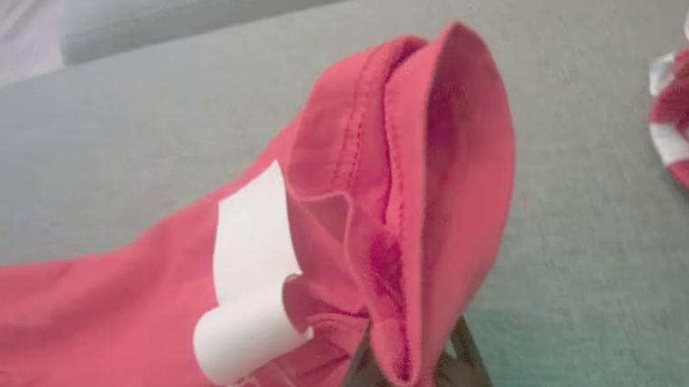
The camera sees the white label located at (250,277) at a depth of 11.9 cm.
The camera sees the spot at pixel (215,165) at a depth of 25.1 cm.
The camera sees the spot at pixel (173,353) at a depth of 15.5 cm.
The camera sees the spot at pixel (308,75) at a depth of 28.9 cm.
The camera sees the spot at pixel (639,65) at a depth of 21.6 cm.
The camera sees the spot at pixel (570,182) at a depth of 17.9 cm.
